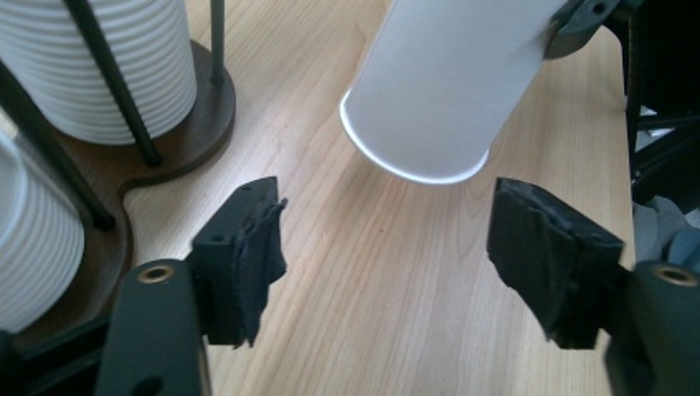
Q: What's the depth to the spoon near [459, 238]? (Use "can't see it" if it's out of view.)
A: can't see it
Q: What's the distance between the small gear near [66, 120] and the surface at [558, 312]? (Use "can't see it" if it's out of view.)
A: can't see it
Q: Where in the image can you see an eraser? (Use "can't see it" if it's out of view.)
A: can't see it
Q: Can you measure the cup near [449, 81] to the surface at [666, 355]? (Use "can't see it" if it's out of view.)
A: roughly 4.1 inches
Q: What distance separates the surface at [81, 221] from the surface at [481, 246]?
A: roughly 8.3 inches
